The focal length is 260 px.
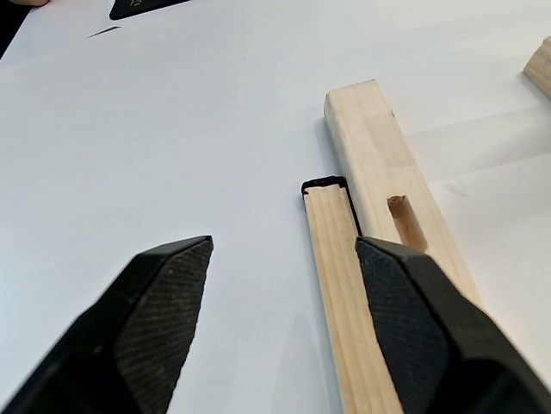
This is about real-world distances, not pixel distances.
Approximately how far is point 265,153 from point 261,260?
0.081m

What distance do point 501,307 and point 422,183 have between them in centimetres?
6.6

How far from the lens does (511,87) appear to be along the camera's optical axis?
0.181 m

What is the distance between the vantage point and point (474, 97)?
18.1 cm

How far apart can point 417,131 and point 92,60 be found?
0.342m

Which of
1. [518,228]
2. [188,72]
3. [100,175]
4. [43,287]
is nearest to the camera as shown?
[518,228]

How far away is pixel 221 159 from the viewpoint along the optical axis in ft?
0.610

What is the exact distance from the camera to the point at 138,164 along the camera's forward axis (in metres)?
0.196

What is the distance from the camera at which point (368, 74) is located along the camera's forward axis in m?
0.209

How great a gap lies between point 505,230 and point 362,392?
0.357ft

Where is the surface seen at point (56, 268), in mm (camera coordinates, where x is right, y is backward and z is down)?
(-138, -160, 26)

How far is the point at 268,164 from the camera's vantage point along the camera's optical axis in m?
0.178

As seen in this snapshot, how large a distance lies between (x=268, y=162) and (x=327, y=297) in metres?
0.101

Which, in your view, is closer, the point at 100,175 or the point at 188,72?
the point at 100,175

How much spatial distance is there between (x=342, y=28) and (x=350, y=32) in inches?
0.46

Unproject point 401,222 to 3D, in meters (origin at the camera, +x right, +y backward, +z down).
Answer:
(0.061, -0.132, -0.002)

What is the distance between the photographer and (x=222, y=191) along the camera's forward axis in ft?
0.564

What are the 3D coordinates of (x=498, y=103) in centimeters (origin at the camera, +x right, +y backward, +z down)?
(14.7, -17.5, -8.3)

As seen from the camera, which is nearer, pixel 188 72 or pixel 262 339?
pixel 262 339

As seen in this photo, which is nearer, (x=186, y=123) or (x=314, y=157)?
(x=314, y=157)

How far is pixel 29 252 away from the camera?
0.169 meters

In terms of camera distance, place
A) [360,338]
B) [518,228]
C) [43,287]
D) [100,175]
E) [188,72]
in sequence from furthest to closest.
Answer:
1. [188,72]
2. [100,175]
3. [43,287]
4. [518,228]
5. [360,338]

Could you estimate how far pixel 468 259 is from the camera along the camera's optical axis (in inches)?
5.07
